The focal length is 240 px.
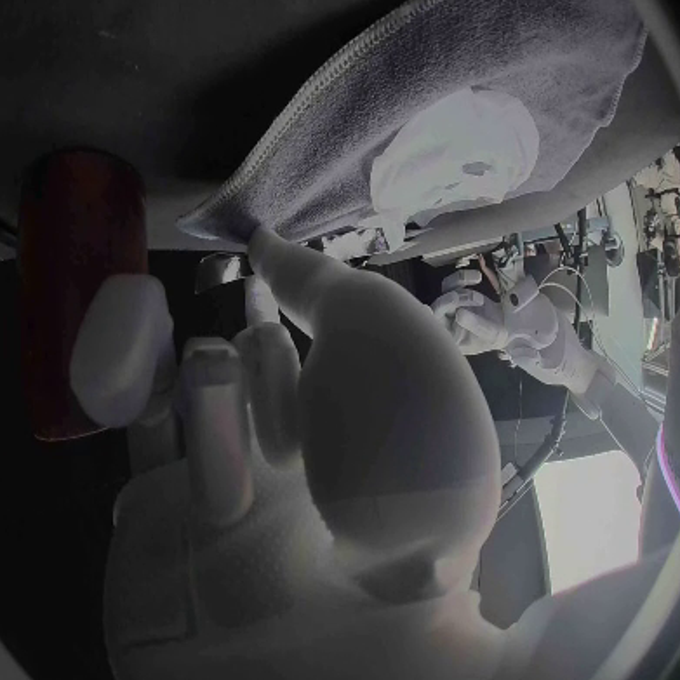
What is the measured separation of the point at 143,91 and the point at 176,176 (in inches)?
2.53

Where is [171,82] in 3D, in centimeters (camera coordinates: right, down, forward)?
(-6.4, -8.2, 5.3)

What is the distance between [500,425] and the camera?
93.15 inches

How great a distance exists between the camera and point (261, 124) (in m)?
0.095

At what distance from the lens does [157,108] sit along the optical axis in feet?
0.198

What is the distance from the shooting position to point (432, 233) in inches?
18.20

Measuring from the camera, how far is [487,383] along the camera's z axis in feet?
8.137

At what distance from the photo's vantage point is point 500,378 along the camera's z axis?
239.0 cm

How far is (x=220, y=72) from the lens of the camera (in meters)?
0.060

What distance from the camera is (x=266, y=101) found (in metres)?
0.083

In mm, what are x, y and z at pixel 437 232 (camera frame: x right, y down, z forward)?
(209, -176, 455)

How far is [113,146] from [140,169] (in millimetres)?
24

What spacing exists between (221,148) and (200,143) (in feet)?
0.043

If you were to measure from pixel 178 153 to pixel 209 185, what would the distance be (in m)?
0.040

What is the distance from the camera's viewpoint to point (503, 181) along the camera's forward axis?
0.679ft

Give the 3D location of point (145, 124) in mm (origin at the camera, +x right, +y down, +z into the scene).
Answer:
(-87, -79, 64)
